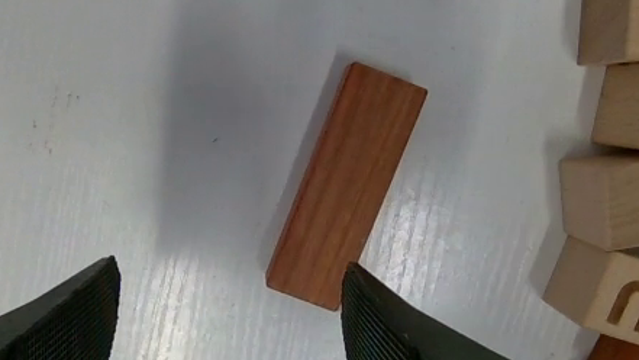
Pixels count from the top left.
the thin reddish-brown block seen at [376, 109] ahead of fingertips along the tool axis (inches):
2.9
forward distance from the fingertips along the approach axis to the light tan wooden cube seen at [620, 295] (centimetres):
2.2
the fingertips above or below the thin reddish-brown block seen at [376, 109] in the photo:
below
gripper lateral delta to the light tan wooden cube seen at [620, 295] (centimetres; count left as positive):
-13.7
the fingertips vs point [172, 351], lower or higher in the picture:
higher
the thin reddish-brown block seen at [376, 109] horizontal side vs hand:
right
